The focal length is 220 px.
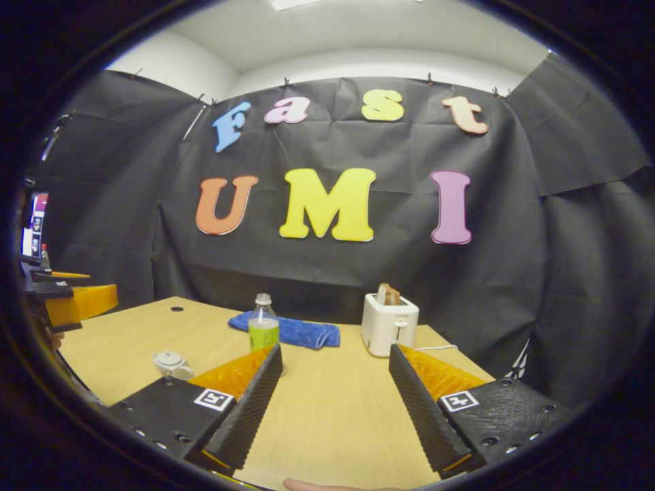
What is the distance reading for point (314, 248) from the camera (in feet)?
2.636

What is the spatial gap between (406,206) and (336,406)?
0.706 meters

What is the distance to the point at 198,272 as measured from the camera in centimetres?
92.2

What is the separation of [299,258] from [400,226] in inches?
15.33

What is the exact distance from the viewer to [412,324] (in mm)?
492

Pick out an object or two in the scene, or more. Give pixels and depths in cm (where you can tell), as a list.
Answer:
- teapot (172, 364)
- bottle (263, 326): 37.6 cm

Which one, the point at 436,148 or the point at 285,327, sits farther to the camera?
the point at 436,148

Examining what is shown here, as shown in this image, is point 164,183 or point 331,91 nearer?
point 331,91

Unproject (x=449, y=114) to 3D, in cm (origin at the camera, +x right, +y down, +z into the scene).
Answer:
(55.5, -70.3, 71.9)

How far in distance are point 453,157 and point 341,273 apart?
26.83 inches

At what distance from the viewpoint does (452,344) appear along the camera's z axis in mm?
639

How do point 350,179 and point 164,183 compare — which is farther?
point 164,183

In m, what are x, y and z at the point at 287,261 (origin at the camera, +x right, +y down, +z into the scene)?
(-0.152, 0.069, 0.821)

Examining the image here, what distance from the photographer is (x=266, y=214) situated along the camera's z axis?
0.874 m

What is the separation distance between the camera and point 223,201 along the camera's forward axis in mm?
946

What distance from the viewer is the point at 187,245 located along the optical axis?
95.7 cm

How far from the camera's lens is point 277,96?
97.9 cm

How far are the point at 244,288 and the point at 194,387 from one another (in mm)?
854
